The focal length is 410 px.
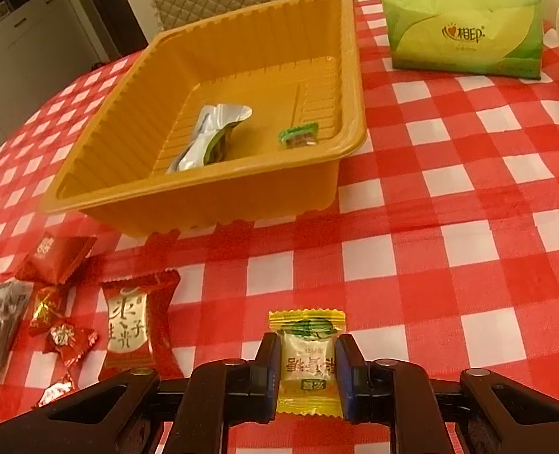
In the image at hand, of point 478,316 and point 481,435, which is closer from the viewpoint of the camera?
point 481,435

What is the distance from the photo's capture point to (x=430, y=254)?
209 mm

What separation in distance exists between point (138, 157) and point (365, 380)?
294 millimetres

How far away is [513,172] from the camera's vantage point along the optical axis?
22.8cm

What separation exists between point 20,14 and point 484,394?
2.79 m

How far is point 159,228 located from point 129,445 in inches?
8.84

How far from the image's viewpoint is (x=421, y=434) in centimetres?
6.3

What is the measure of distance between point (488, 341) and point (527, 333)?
0.02 meters

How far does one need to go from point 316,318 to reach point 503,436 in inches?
3.20

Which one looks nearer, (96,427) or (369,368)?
(96,427)

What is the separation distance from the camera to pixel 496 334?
169 mm

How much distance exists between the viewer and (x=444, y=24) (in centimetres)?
28.0

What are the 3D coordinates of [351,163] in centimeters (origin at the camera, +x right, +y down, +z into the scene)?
(4.7, -4.2, 27.5)

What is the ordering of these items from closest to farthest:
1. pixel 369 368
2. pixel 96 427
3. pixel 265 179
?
pixel 96 427 → pixel 369 368 → pixel 265 179

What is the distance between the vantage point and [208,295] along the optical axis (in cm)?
23.6

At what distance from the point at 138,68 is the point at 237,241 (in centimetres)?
21.8

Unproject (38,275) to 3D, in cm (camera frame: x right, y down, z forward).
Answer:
(-17.7, 3.4, 27.4)

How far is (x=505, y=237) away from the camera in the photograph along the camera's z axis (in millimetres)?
200

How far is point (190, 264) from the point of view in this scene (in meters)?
0.26

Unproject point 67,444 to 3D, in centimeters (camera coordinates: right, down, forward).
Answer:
(-3.6, 3.6, 5.8)

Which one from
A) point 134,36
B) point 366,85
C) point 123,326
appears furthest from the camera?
point 134,36

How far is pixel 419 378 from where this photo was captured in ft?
0.27
